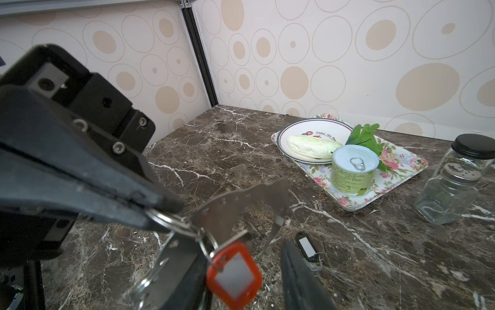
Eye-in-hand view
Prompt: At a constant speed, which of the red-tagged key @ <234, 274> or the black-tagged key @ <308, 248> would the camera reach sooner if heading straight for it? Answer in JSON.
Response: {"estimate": "the red-tagged key"}

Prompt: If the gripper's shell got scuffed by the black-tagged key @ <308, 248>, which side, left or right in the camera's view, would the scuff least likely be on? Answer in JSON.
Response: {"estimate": "left"}

